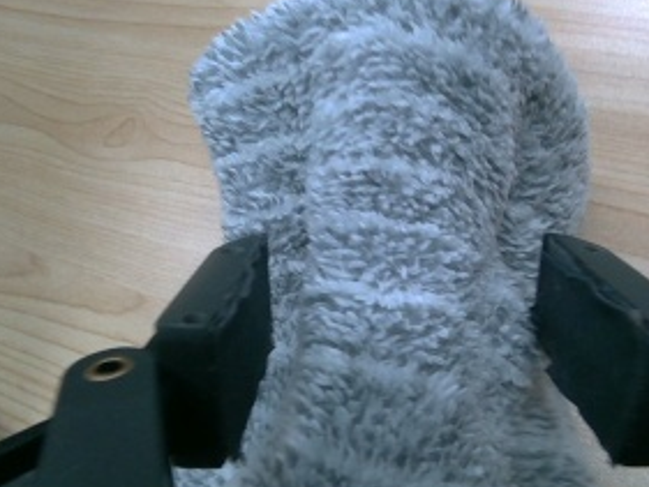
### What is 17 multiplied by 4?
68

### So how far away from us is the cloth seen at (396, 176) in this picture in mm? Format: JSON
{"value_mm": 78}

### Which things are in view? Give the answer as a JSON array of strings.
["fluffy grey cloth", "black gripper fingers", "light wood-grain surface"]

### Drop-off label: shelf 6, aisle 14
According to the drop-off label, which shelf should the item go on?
Shelf 6

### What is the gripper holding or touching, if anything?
A fluffy grey cloth

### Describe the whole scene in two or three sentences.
A fluffy grey piece of fabric lies bunched up on a surface with a light wood grain. Two black gripper fingers reach in from the lower left and the right, one on each side of the fabric.

